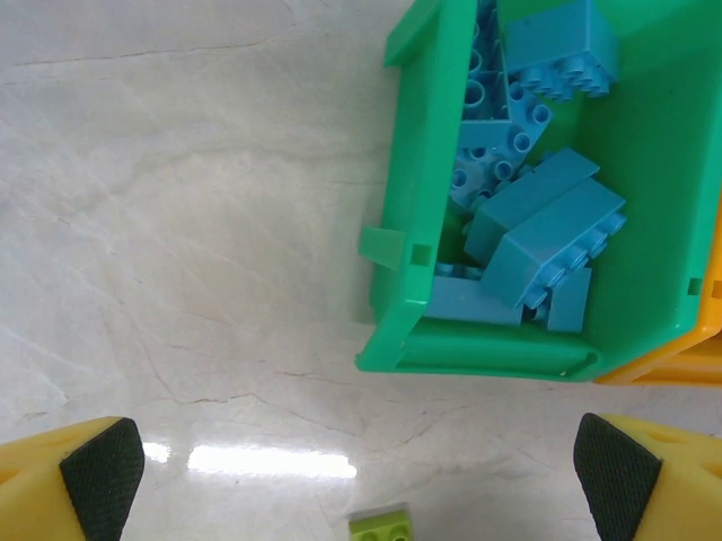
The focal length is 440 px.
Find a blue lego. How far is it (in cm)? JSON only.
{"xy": [535, 258], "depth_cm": 16.9}
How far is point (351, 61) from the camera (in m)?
0.210
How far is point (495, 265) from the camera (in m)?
0.184
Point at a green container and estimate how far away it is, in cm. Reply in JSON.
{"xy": [652, 135], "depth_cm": 18.7}
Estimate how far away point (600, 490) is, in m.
0.084
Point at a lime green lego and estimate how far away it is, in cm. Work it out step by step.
Location: (392, 521)
Edges: (349, 525), (411, 525)
Size in pixels = 411 − 349 = 62 px
Real size ≈ 3.3 cm
Depth = focal length × real size ÷ size in pixels = 440 × 3.3 ÷ 62 = 23.4 cm
